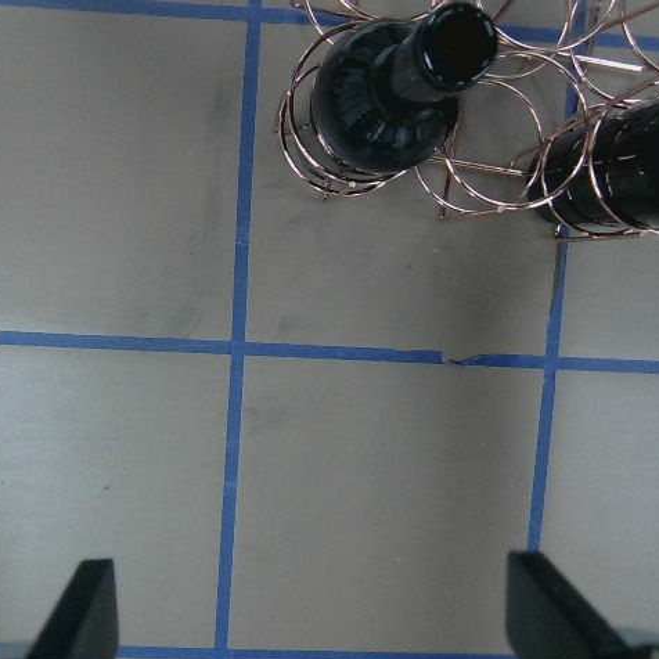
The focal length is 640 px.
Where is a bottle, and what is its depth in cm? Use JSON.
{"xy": [389, 79], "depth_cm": 25.7}
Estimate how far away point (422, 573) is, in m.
0.49
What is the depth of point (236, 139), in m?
0.46
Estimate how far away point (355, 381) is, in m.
0.48
